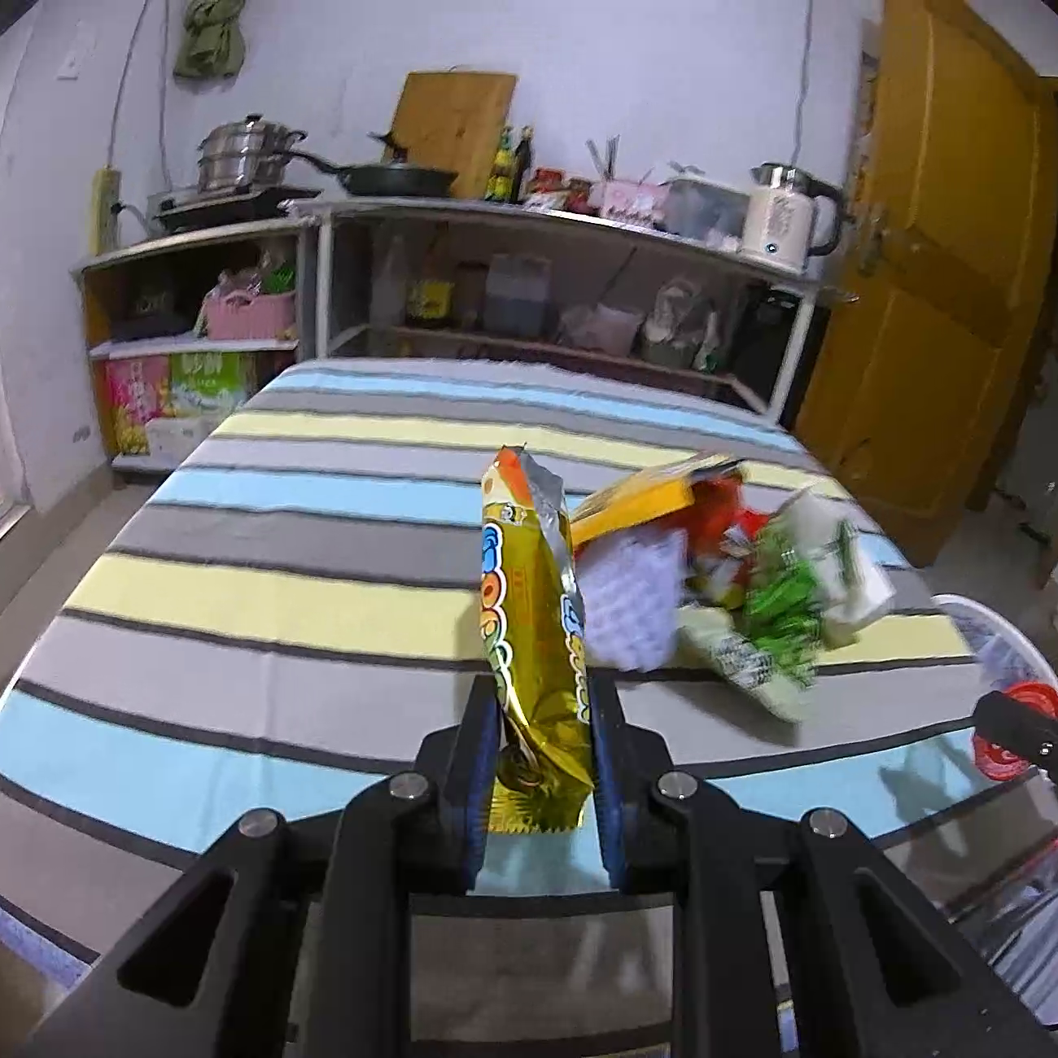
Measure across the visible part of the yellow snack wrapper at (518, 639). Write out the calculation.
True span: about 2.4 cm
Edge pixels: (484, 641), (582, 637)
Span in pixels = sqrt((582 - 484)^2 + (641 - 637)^2) = 98 px
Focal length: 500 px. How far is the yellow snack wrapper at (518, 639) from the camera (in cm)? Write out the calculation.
Distance = focal length * true span / span in pixels = 500 * 2.4 / 98 = 12.2 cm
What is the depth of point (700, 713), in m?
0.201
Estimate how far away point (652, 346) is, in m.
1.182
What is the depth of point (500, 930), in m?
0.119
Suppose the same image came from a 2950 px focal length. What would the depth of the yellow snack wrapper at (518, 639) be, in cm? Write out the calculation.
Distance = focal length * true span / span in pixels = 2950 * 2.4 / 98 = 72.2 cm
